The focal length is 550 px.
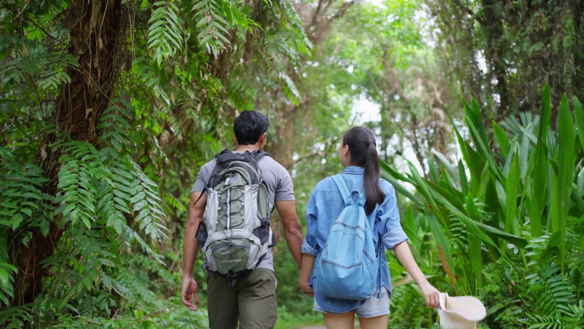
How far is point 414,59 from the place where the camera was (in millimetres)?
19000

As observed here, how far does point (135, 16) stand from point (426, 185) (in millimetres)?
2558

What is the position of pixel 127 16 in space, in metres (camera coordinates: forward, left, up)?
(3.56, 1.06, 0.95)

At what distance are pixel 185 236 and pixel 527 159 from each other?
3.51 metres

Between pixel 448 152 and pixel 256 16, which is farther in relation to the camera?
pixel 448 152

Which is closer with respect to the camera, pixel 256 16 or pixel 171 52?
pixel 171 52

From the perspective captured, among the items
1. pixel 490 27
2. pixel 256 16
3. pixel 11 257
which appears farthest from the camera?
pixel 490 27

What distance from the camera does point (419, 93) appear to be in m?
17.2

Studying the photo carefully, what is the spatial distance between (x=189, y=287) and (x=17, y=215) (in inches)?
39.7

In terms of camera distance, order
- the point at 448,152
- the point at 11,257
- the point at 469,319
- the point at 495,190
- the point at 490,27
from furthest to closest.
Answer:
the point at 448,152 → the point at 490,27 → the point at 495,190 → the point at 11,257 → the point at 469,319

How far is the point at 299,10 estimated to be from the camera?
12.4 metres

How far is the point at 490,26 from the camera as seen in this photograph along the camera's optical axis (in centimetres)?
745

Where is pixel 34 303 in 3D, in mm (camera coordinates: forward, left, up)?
(3436, 1596, -858)

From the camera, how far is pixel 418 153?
647 inches

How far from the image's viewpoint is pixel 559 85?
6.28 m

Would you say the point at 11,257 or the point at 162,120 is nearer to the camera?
the point at 11,257

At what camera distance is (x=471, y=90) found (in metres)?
7.90

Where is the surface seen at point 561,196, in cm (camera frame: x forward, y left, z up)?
(394, -192, -23)

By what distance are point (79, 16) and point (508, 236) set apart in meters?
3.44

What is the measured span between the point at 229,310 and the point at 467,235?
2675 mm

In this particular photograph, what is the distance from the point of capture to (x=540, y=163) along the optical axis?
4168 mm

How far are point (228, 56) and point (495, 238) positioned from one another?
3.25m

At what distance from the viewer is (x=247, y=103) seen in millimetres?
6074
